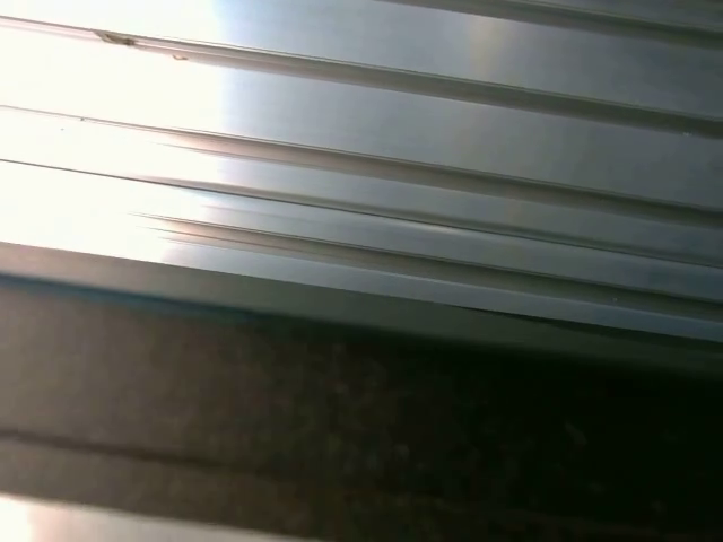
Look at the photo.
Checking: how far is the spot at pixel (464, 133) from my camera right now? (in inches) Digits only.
7.9
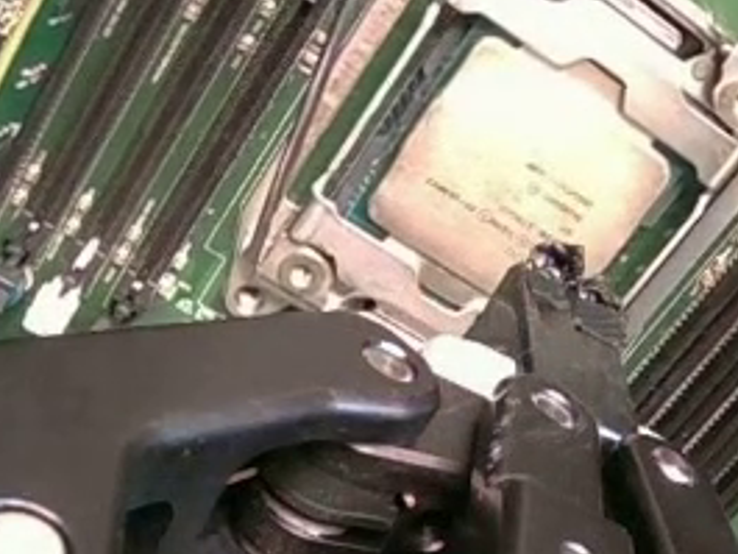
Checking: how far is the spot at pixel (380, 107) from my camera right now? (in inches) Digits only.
7.7
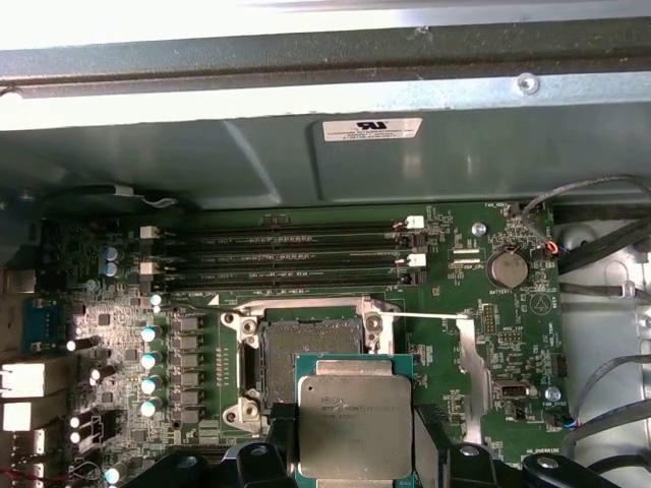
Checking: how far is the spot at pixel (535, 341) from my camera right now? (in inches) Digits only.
8.9
